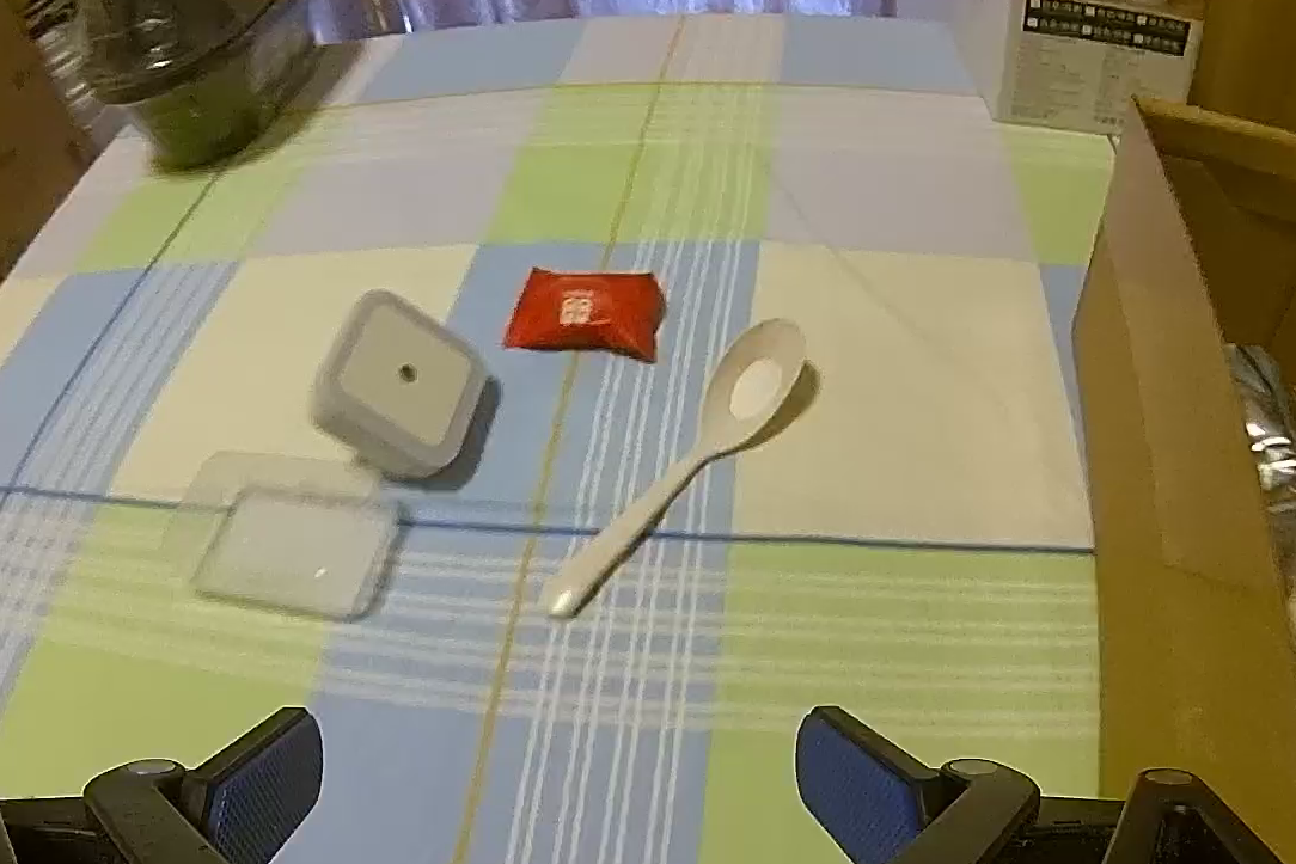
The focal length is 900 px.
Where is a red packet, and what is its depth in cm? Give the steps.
Position in the image: (568, 311)
Opposite edges: (517, 303), (660, 318)
Apparent size = √((660 - 517)² + (318 - 303)²) = 144 px
Physical size ≈ 6.7 cm
Distance = focal length · physical size / apparent size = 900 · 6.7 / 144 = 41.9 cm
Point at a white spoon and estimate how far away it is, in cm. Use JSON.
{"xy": [755, 375], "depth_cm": 36.7}
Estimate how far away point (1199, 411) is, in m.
0.198
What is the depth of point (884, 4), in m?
1.271
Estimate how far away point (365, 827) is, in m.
0.288
